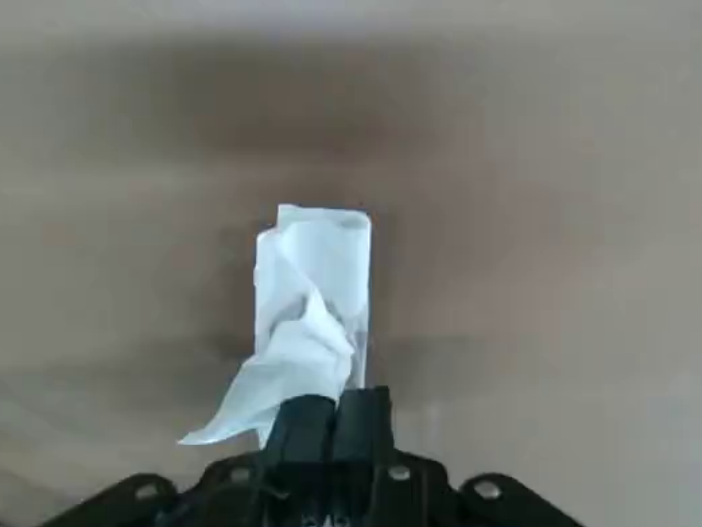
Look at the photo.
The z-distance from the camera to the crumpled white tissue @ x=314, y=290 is 159 mm.
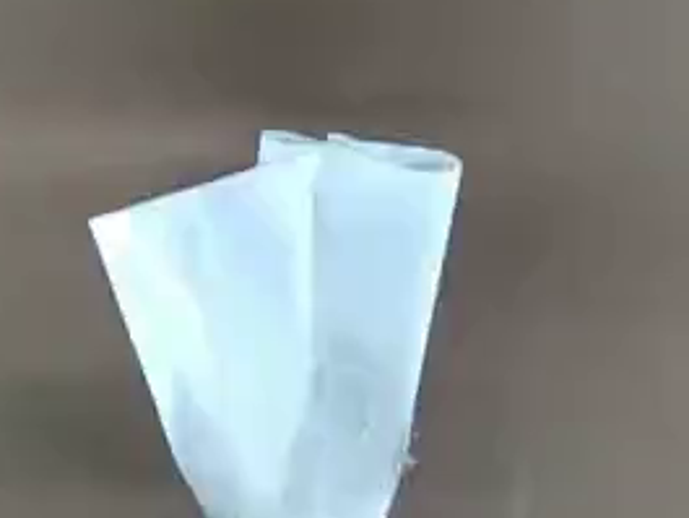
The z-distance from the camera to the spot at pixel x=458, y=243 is 211 mm.
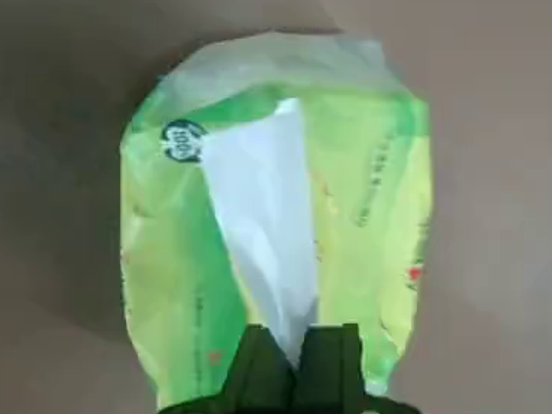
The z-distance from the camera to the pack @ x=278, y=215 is 148 mm.
